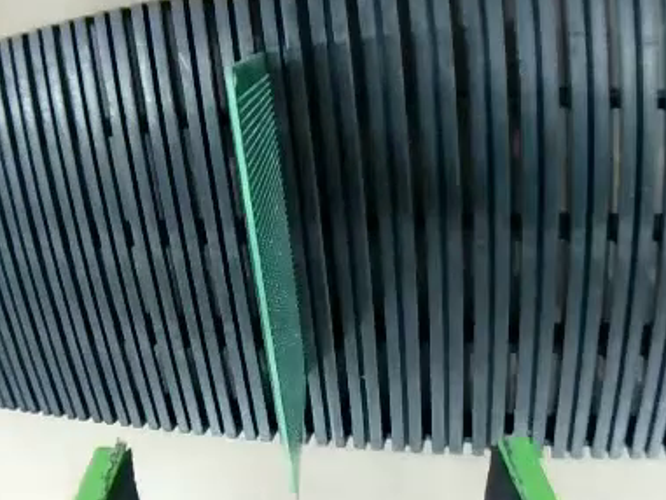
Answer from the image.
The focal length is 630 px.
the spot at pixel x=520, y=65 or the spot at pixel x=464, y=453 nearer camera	The spot at pixel x=520, y=65
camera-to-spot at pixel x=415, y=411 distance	23.9 centimetres
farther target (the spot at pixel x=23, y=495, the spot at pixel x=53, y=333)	The spot at pixel x=23, y=495
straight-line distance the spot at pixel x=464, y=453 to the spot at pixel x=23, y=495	28.8 centimetres
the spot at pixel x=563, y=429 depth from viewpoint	22.6 centimetres
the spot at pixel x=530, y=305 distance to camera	21.1 centimetres
